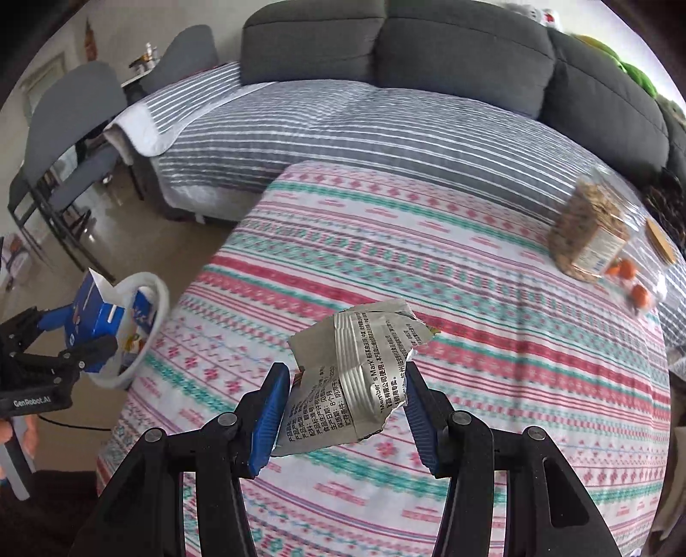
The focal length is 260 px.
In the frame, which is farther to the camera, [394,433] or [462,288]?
[462,288]

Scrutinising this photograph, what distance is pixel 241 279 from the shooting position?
11.04 inches

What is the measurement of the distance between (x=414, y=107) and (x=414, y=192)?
1.075ft

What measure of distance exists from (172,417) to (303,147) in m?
0.46

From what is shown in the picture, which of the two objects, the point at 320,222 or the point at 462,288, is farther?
the point at 320,222

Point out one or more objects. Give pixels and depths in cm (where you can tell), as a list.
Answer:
- plastic bag (635, 283)
- patterned tablecloth (429, 266): 28.0 cm
- bin (159, 309): 27.5 cm
- striped cover (343, 137): 39.9 cm
- crumpled silver wrapper (356, 373): 10.8 cm

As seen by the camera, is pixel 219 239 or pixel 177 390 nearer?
pixel 177 390

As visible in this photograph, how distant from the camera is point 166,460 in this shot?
53mm

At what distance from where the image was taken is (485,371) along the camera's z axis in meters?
0.21

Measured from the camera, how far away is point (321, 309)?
0.26 m

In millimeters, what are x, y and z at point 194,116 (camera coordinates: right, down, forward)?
(-443, -542, 539)

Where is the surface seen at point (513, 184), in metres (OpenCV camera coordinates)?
(0.262, -0.182, 0.322)

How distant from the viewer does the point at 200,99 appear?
0.62 meters

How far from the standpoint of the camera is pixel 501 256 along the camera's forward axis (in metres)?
0.28

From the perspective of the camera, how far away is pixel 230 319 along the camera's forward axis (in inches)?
9.96

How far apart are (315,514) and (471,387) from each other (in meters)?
0.17

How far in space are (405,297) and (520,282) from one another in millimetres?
148

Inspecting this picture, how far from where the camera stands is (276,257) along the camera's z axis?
29.4 cm
